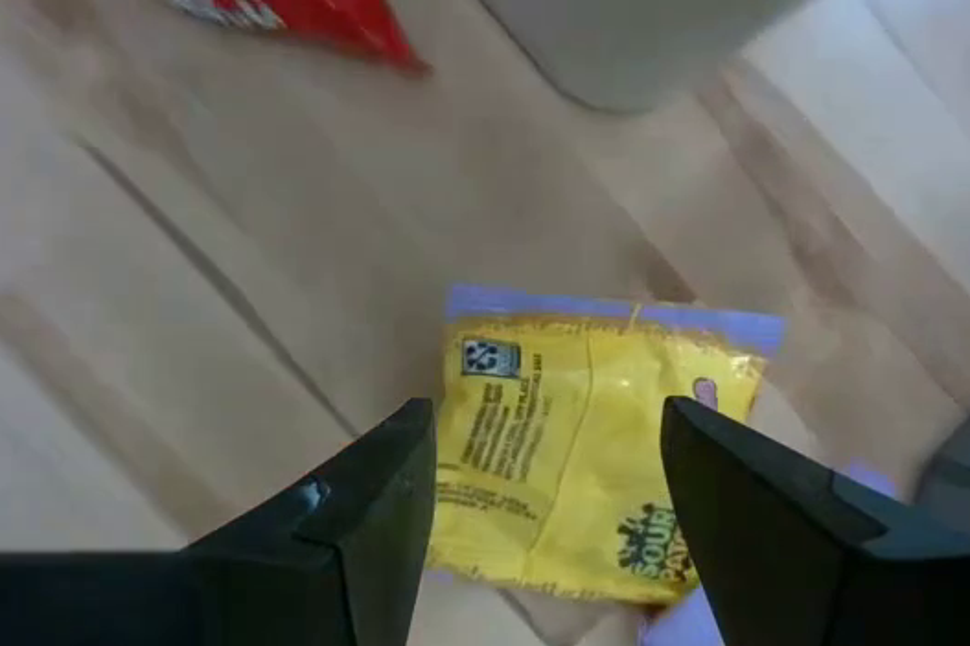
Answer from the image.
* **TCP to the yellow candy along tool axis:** 2 cm
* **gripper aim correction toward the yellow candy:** 0 cm right, 2 cm down
